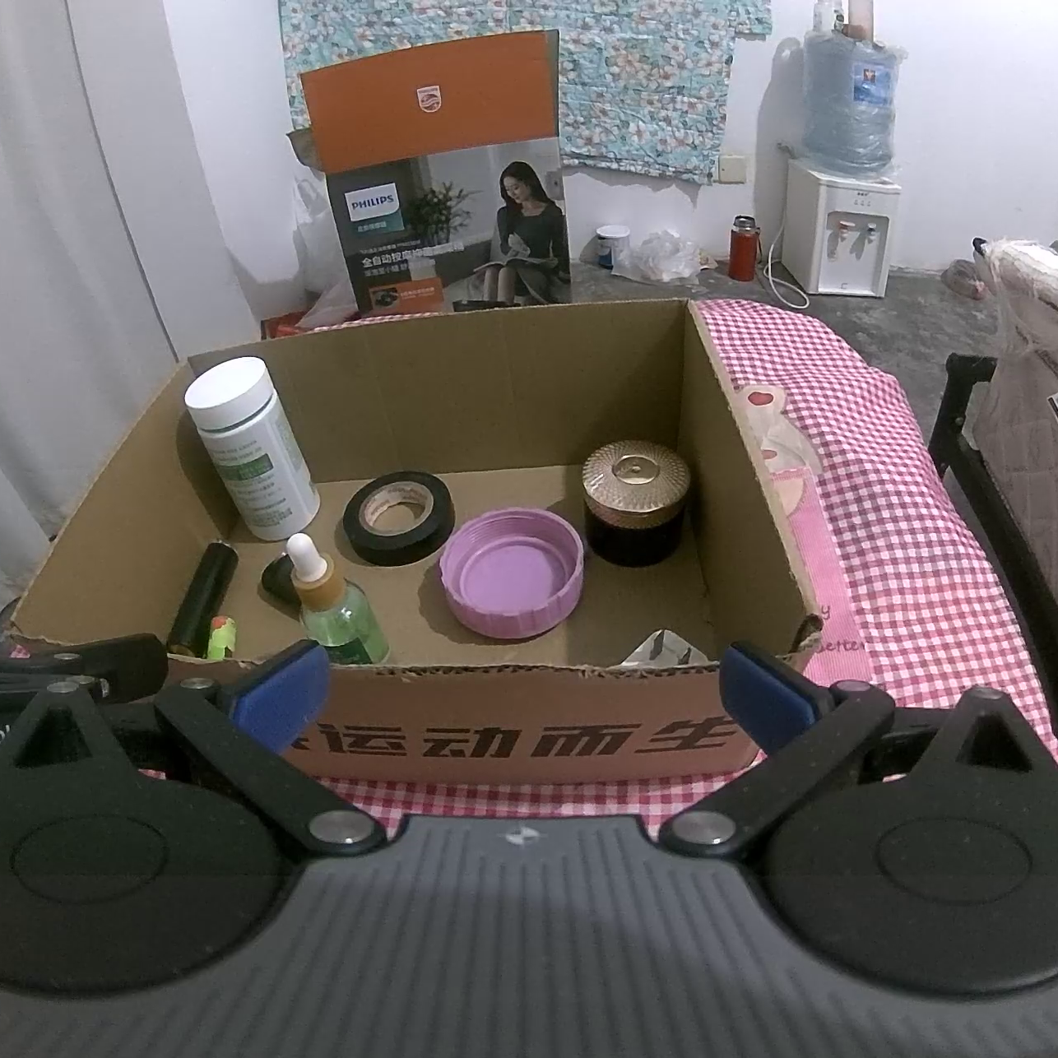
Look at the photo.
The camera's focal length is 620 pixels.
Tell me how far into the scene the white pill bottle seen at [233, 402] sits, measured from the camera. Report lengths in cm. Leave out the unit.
29

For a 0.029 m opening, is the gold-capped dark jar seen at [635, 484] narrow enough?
no

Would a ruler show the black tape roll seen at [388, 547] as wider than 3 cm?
yes

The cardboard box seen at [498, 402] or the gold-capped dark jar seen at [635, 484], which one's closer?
gold-capped dark jar

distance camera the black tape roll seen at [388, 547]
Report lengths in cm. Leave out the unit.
33

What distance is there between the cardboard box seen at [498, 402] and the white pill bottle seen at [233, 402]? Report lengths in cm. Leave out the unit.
15

